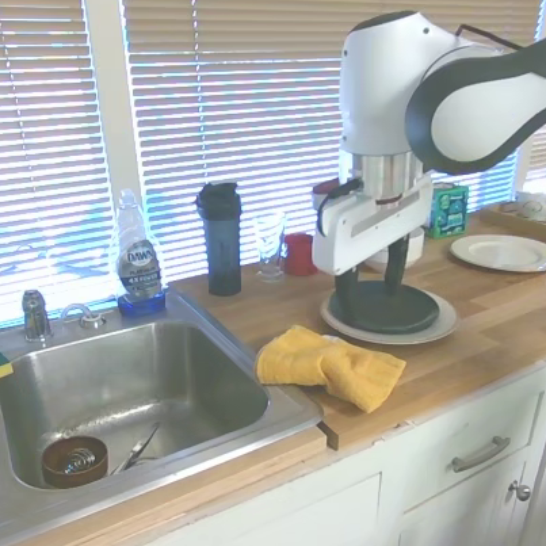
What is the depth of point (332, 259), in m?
0.607
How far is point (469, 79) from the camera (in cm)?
44.9
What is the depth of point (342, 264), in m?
0.618
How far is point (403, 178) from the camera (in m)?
0.597
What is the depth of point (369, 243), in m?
0.641
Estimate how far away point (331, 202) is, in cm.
59.2
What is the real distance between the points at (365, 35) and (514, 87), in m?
0.162
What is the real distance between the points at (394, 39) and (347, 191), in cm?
15.5
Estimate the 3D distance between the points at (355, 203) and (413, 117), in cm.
13.1
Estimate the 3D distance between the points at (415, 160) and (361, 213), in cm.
8.4
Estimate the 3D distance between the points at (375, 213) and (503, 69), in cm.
21.9
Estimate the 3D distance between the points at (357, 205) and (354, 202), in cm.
0.5
